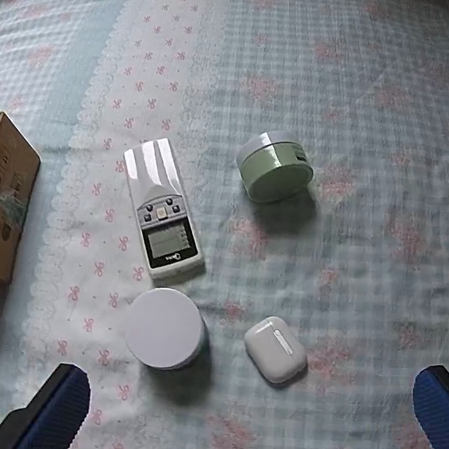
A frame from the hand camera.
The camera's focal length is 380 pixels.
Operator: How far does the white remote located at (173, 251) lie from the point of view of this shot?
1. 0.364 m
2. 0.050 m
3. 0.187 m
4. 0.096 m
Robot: 1. 0.364 m
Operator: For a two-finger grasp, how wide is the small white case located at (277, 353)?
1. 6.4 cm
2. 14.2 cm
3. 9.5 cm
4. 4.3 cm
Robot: 4. 4.3 cm
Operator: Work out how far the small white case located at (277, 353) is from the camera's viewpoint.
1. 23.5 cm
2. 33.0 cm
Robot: 2. 33.0 cm
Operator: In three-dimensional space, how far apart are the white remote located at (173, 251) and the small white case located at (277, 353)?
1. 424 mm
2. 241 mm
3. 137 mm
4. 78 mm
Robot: 3. 137 mm
